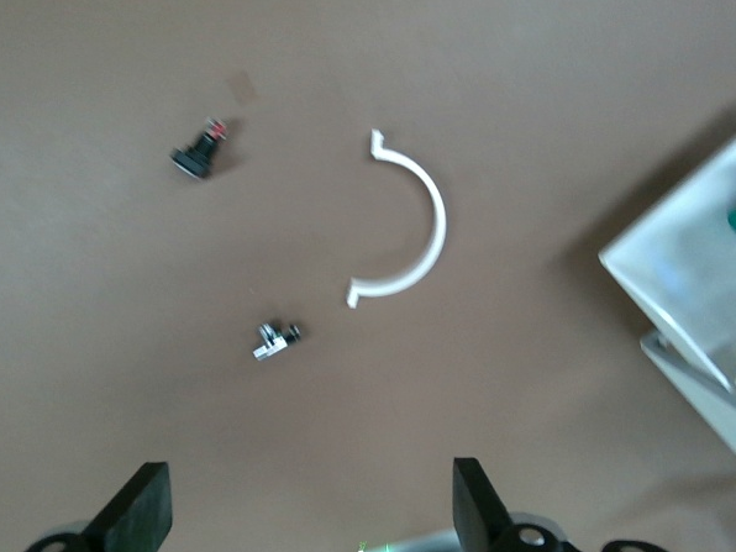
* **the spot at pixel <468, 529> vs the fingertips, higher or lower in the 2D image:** Lower
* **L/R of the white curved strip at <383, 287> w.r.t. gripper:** Right
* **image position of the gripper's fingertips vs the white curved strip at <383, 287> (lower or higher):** Lower
